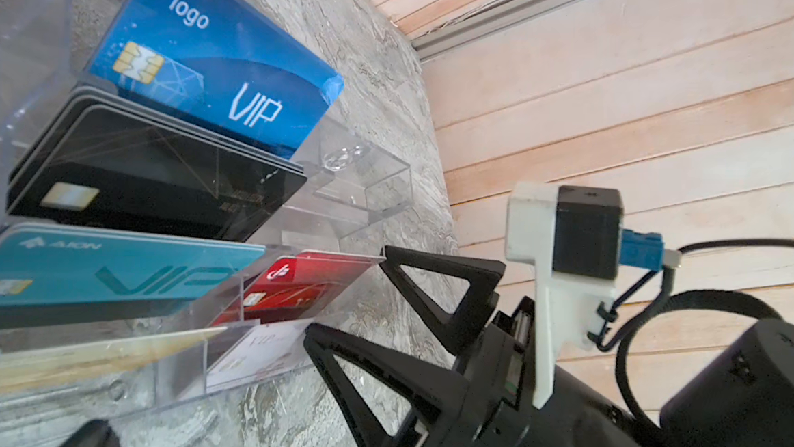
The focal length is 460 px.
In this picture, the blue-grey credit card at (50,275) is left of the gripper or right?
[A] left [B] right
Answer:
A
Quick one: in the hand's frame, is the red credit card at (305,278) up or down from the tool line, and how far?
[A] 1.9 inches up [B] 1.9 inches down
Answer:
B
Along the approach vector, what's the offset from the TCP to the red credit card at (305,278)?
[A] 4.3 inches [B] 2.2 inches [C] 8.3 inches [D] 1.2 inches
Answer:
A
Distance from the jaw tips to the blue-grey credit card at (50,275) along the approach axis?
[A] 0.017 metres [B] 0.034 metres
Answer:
B
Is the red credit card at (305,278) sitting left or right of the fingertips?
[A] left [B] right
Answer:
A
